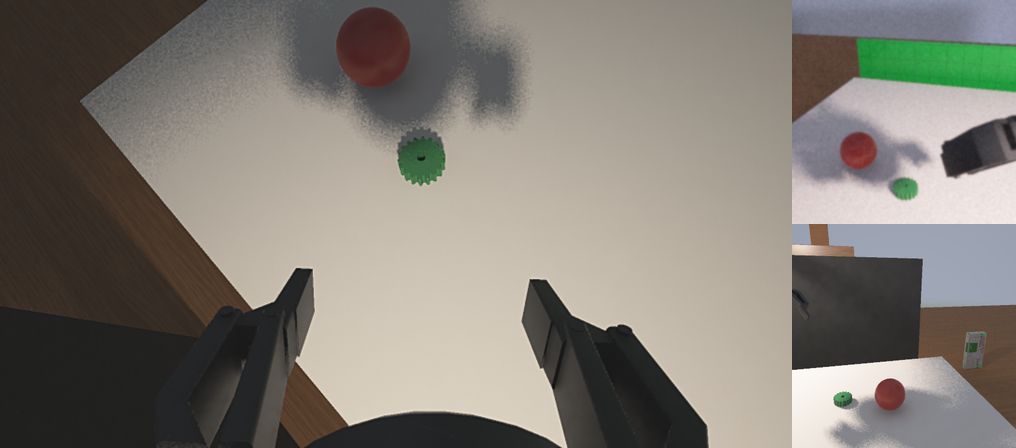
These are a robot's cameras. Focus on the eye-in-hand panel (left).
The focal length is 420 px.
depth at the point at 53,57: 150 centimetres
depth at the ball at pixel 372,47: 35 centimetres
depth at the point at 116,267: 119 centimetres
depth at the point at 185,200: 39 centimetres
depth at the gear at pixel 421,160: 37 centimetres
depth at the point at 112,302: 115 centimetres
